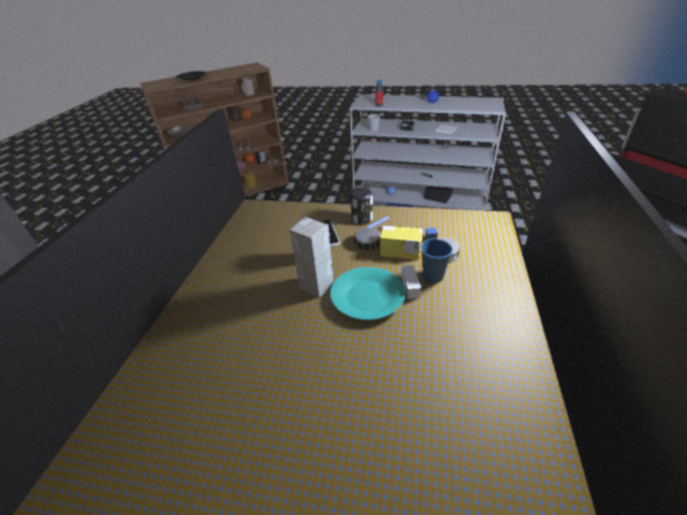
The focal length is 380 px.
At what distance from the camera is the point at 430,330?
93.2cm

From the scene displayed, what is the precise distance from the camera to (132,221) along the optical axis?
0.900 m

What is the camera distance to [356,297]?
1.029 meters

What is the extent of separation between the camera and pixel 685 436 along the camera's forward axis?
0.552 meters

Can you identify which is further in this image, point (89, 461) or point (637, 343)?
point (89, 461)

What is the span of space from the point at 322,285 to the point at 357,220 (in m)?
0.345

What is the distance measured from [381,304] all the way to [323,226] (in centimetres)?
25.8

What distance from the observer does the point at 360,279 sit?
1.080 m

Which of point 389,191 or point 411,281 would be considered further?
point 389,191

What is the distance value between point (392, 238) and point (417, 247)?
3.03 inches

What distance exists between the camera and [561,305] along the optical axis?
102.5 cm

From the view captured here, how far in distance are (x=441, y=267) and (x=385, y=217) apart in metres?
0.362

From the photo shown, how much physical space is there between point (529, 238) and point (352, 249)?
0.651 metres

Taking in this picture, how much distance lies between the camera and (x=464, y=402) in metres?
0.782

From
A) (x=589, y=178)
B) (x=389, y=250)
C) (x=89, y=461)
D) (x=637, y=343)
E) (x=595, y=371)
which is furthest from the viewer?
(x=389, y=250)

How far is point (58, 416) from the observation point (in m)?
0.742

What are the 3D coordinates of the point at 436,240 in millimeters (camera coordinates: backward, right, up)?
(-1052, 258, 46)

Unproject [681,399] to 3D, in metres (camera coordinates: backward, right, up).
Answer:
(-0.566, 0.505, -0.213)

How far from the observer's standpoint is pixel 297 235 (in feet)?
3.085

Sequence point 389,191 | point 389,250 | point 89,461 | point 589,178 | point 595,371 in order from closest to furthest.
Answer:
1. point 89,461
2. point 595,371
3. point 589,178
4. point 389,250
5. point 389,191

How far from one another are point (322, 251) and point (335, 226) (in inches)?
13.52

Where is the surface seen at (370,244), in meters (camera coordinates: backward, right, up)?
(-1.174, 0.085, 0.042)

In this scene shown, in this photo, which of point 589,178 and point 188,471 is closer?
point 188,471
